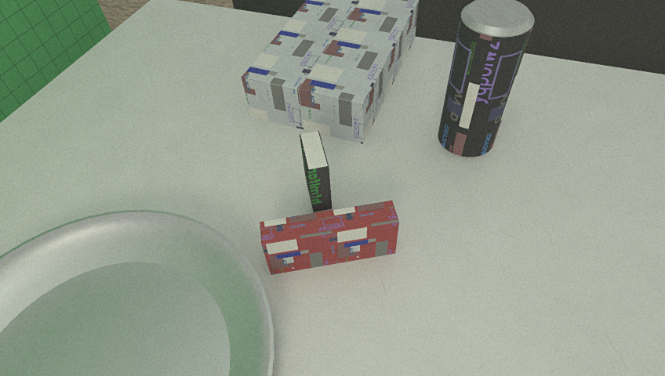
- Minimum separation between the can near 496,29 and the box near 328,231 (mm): 108
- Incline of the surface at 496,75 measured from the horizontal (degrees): 90
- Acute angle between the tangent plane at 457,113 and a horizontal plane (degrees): 90
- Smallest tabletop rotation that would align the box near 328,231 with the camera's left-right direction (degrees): 10
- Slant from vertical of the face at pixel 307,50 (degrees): 90
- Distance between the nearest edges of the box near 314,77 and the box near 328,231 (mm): 106
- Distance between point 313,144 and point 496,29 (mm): 155
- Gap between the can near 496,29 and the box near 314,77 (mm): 66
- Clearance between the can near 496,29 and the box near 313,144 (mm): 126
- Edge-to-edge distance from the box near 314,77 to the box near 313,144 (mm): 76
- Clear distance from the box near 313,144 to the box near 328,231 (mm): 8
